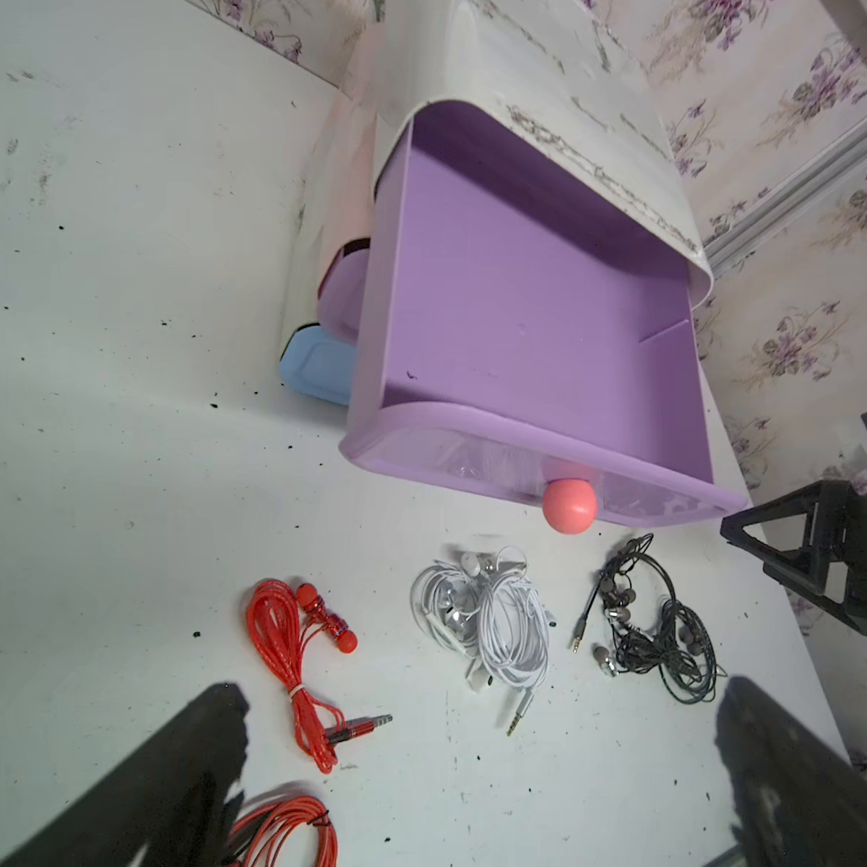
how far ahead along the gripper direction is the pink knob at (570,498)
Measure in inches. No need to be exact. 4 inches
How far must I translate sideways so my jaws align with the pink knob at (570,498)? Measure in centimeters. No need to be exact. right by 4 centimeters
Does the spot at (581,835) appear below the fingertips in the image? yes
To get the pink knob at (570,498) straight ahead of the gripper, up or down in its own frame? down
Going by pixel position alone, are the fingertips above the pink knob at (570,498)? no
